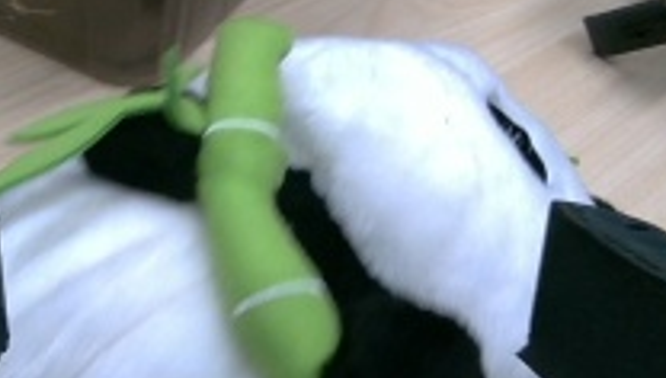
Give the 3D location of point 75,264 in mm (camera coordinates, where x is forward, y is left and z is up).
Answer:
(136, 53, -16)

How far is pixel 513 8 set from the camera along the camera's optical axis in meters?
0.432

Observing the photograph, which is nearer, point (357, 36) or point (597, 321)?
point (597, 321)

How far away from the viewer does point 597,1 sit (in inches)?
18.04

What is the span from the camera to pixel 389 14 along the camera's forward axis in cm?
39.8

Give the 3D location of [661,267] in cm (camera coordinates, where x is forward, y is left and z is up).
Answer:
(8.1, -3.4, -0.8)

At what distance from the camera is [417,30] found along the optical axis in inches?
15.49

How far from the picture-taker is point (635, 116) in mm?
387

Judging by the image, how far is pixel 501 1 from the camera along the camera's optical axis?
43.2cm

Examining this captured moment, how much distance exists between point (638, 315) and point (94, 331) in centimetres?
9.4

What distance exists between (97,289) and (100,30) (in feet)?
0.606

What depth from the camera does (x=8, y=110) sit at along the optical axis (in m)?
0.287

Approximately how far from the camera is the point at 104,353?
0.423 ft

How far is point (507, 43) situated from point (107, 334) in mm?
326
